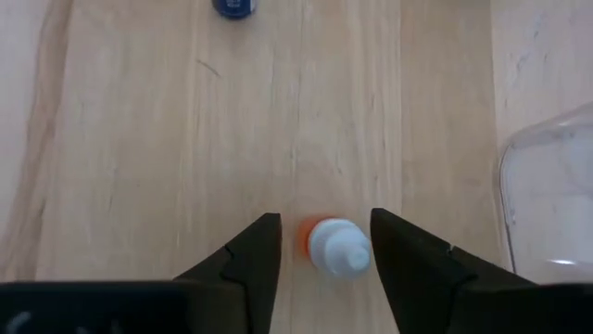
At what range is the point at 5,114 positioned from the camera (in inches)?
4.29

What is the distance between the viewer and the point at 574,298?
3.7cm

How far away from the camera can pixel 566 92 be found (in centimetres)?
14.8

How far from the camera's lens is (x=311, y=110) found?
0.419 ft

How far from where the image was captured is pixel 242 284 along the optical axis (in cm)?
5.7

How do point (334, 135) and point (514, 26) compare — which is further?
point (514, 26)

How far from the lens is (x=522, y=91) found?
0.474ft

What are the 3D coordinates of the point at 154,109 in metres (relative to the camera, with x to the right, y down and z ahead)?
(-0.056, -0.023, 0.117)

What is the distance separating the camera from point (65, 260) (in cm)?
10.5

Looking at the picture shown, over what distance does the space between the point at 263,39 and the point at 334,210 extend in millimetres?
79

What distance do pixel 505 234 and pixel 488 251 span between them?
12mm

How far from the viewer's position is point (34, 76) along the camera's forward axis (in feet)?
0.37

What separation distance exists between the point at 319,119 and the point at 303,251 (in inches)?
2.16

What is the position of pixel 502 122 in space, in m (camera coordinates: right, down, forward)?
(0.097, -0.022, 0.140)

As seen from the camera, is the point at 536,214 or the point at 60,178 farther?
the point at 536,214

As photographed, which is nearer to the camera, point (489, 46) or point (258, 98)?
point (258, 98)

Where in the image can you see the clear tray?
(547, 199)

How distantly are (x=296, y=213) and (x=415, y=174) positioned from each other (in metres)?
0.06

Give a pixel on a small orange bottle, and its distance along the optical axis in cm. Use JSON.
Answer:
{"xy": [331, 245], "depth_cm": 8.6}
